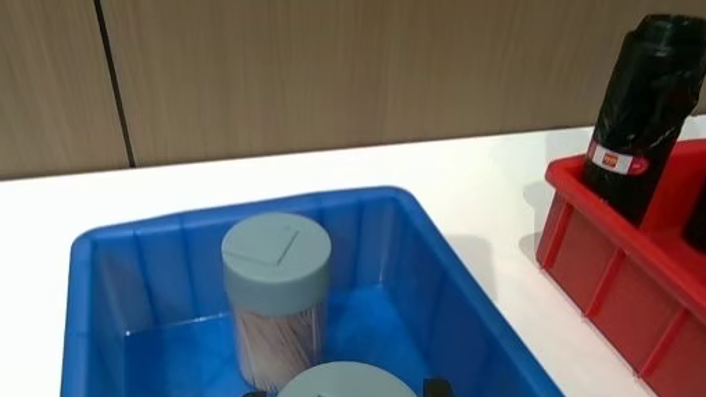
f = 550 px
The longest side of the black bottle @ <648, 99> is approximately 4.1 inches.
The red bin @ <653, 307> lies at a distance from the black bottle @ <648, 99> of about 4.2 inches.
